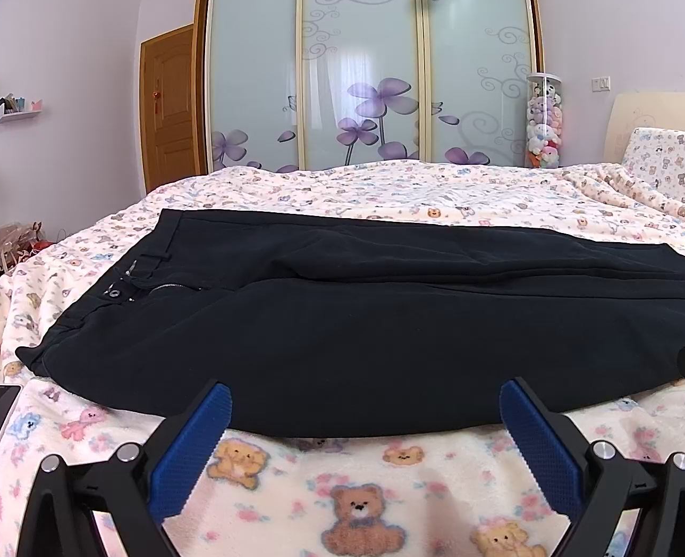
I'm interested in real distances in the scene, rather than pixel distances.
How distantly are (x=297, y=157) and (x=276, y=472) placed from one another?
2272mm

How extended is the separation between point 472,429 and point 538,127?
2227 millimetres

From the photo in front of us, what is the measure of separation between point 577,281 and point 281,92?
7.411ft

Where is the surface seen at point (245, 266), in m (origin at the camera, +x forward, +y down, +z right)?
(0.343, -0.014, -0.105)

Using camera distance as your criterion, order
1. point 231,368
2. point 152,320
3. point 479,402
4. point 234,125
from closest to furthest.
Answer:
point 479,402 → point 231,368 → point 152,320 → point 234,125

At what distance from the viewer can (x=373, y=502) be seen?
11.7 cm

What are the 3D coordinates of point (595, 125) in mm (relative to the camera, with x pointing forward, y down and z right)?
(1294, -905, 1422)

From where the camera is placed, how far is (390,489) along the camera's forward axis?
0.402ft

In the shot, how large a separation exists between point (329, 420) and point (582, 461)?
0.446 ft

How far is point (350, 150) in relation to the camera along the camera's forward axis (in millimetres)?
2137

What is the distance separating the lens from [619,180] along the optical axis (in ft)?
2.678

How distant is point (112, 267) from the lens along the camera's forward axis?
39.8cm

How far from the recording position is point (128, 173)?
266.1 cm

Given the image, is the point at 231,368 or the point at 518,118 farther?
the point at 518,118

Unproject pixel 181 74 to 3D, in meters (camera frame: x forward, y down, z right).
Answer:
(2.349, -1.907, -1.543)

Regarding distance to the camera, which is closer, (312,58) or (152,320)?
(152,320)

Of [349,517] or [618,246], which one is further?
[618,246]

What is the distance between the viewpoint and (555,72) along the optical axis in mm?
1572

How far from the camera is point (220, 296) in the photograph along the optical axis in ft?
0.974

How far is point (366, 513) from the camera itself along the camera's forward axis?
112mm

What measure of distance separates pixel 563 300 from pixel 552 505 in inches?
10.31

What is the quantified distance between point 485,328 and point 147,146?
356.1 cm

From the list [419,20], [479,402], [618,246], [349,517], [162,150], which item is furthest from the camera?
[162,150]
